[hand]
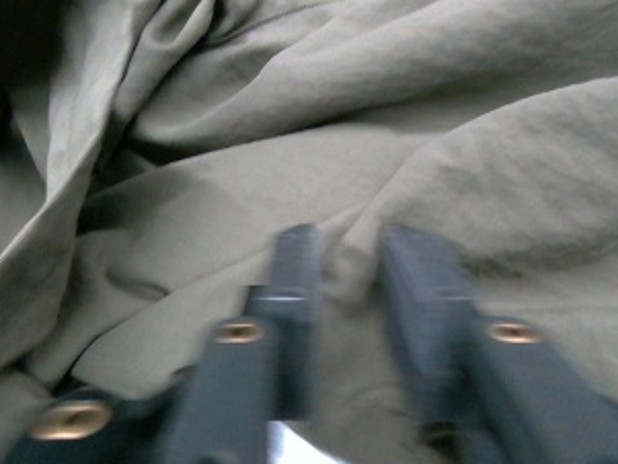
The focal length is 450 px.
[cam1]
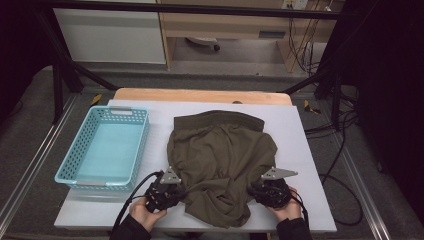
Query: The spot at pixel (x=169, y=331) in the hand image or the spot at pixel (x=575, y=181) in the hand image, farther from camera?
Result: The spot at pixel (x=169, y=331) in the hand image.
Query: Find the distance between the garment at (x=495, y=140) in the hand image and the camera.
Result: 10.4 cm.
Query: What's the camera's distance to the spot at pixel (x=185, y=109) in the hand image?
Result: 16.1 cm.
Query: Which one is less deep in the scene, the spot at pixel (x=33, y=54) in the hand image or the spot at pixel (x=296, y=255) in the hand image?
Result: The spot at pixel (x=296, y=255) in the hand image.
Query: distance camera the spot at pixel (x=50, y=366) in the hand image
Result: 12.1 cm.
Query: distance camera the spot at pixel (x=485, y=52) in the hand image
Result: 11.1 cm.
